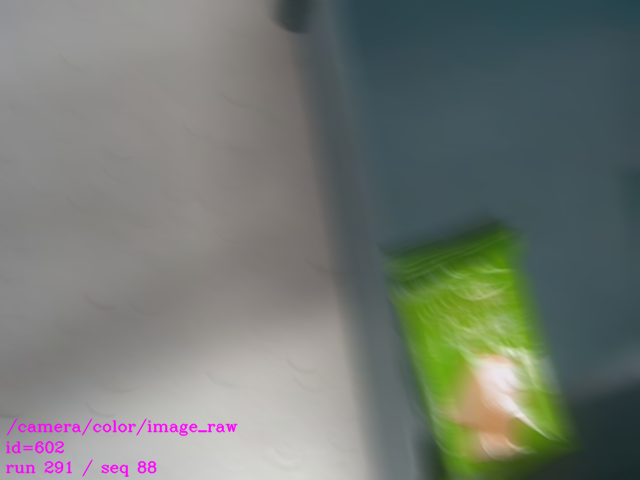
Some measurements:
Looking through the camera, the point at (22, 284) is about 18.2 centimeters away.
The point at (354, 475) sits 20.8 centimeters from the camera.
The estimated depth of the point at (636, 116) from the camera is 22.5 centimeters.
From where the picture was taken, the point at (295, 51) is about 19.6 centimeters away.
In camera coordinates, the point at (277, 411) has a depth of 20.1 centimeters.
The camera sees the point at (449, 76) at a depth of 20.7 centimeters.
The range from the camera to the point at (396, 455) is 18.0 centimeters.
